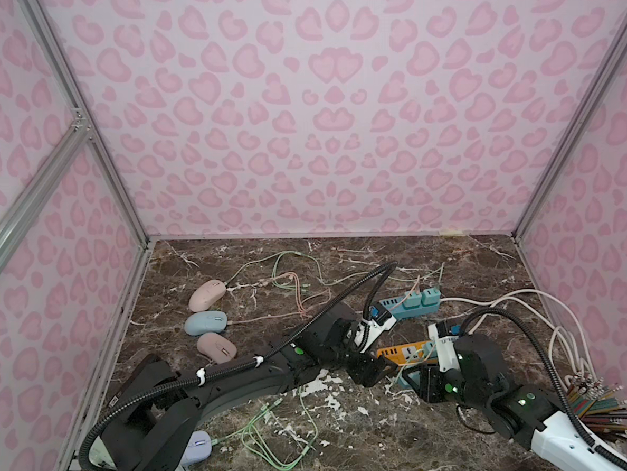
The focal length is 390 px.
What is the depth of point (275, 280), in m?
1.125
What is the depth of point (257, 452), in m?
0.835
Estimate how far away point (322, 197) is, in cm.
117.5
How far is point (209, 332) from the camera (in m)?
1.003
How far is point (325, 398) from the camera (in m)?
0.910
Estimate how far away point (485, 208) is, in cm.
121.2
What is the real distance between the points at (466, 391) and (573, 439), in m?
0.170
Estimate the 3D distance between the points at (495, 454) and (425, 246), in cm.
60.0
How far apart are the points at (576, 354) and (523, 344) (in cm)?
12.5
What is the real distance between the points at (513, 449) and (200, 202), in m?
1.014
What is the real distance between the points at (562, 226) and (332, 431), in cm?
83.6
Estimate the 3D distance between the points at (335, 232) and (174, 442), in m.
0.917
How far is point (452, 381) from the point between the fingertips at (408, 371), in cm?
13.0
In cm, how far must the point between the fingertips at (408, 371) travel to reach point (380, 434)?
16.1
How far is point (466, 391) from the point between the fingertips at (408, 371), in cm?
16.2
